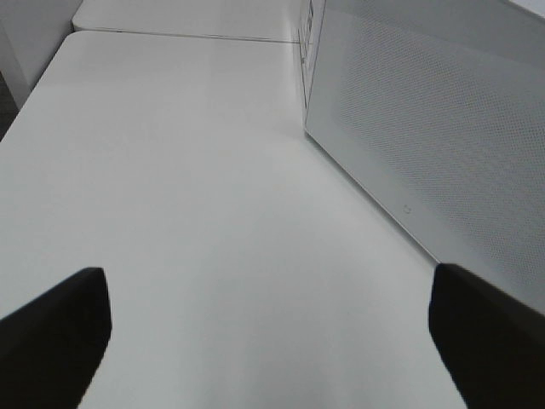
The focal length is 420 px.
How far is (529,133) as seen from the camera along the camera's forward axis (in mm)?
281

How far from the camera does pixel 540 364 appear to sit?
7.7cm

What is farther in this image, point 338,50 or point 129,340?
point 338,50

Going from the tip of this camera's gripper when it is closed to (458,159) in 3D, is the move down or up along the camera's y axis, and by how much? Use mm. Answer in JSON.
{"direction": "up", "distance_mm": 53}

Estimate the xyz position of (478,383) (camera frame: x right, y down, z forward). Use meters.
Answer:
(0.048, 0.046, 0.099)

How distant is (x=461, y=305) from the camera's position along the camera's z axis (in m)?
0.105

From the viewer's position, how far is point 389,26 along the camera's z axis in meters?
0.355

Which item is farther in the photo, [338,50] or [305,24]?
[305,24]

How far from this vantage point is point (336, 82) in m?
0.444

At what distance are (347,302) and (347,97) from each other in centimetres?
20.5

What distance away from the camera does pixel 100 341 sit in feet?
0.373

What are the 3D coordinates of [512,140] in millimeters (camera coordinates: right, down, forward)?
(166, -32, 293)

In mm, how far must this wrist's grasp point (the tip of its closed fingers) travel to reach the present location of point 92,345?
48

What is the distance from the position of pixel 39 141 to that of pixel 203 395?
0.349 metres

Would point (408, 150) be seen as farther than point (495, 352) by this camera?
Yes

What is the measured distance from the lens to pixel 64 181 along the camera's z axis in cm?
45.0

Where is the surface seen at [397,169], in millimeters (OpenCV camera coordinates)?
(122, -15, 406)

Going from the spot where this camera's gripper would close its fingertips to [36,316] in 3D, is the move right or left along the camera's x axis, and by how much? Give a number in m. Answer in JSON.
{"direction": "left", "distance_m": 0.049}

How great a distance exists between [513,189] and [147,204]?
328 mm

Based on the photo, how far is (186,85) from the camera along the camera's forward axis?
1.915 feet

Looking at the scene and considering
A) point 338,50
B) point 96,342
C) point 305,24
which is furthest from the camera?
point 305,24

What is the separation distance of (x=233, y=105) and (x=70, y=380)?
19.12 inches

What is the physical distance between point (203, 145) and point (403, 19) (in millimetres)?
262

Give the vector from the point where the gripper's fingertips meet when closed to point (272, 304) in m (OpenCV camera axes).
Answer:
(0.002, 0.071, 0.244)

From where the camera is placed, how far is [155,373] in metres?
0.320

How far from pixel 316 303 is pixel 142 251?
16.7 centimetres

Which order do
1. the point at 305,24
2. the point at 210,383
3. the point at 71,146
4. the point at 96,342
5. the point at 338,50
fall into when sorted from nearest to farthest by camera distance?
1. the point at 96,342
2. the point at 210,383
3. the point at 338,50
4. the point at 71,146
5. the point at 305,24
